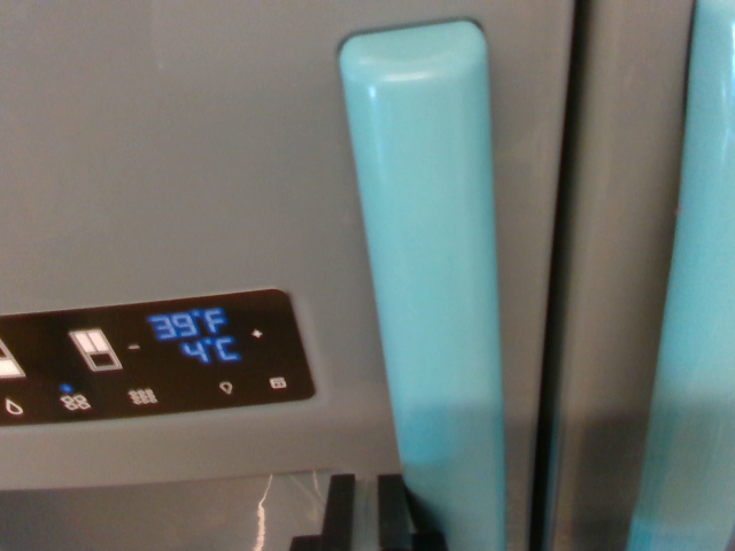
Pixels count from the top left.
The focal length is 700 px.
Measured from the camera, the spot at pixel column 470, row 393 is 135 millimeters away.
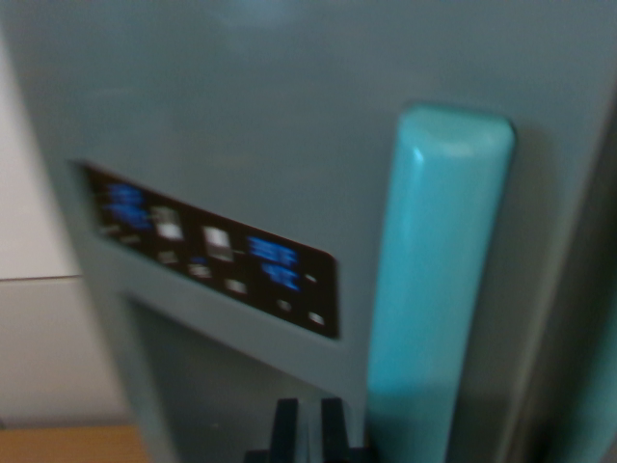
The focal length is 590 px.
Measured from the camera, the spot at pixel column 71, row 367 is 547 millimeters away.
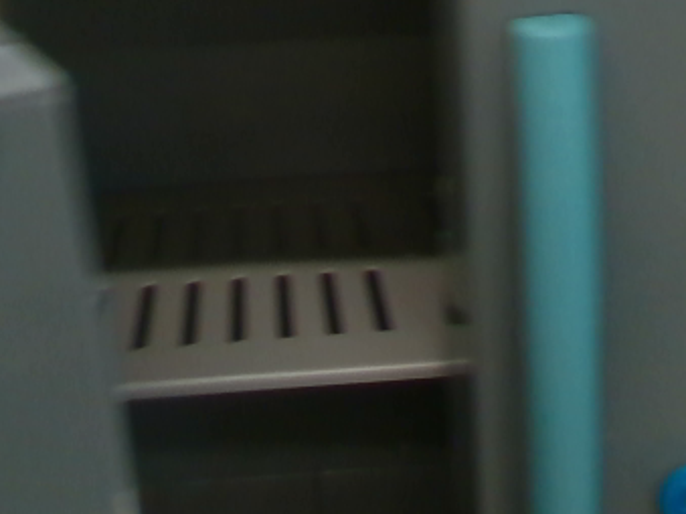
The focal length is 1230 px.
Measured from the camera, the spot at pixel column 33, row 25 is 594 millimeters away.
